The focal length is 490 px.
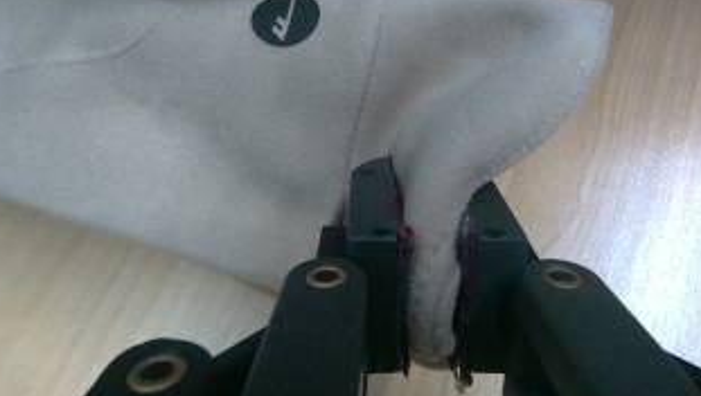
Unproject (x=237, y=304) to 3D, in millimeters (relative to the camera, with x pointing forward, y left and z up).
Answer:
(167, 38, -36)

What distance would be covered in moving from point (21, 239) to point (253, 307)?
3.98 inches

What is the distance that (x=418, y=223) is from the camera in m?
0.085

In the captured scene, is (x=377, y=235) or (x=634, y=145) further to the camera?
(x=634, y=145)

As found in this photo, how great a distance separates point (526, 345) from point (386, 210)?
0.030 metres

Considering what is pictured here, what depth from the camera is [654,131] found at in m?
0.161

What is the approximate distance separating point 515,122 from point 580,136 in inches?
3.79

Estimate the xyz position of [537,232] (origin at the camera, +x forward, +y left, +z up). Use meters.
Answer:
(0.157, -0.061, -0.011)

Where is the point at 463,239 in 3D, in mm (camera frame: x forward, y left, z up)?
(82, -19, -7)

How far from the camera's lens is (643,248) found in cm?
14.8

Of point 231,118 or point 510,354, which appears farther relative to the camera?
point 231,118

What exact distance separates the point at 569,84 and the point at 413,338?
0.052 meters

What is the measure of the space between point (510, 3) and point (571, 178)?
8.9cm

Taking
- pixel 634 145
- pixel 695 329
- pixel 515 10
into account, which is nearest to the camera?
pixel 515 10

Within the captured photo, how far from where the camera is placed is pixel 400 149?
0.098 m

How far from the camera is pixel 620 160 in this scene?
16.0 centimetres

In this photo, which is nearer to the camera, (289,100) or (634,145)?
(289,100)

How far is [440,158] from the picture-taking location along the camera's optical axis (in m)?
0.087

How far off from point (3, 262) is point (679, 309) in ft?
0.771

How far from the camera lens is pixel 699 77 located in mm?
165

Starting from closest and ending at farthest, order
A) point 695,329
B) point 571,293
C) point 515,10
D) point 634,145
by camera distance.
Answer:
point 571,293, point 515,10, point 695,329, point 634,145

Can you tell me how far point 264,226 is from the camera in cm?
10.8

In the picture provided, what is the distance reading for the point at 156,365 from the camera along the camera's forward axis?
2.36 inches
